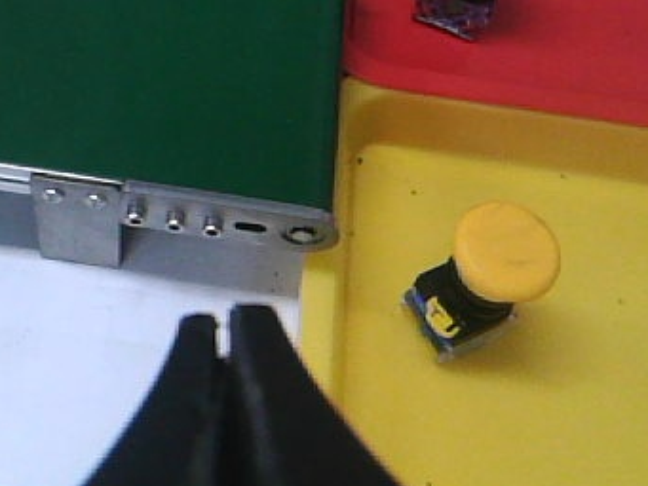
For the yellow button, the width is 1.4 in.
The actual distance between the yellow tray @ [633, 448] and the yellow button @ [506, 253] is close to 4.3 in.
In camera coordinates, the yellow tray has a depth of 14.5 in.
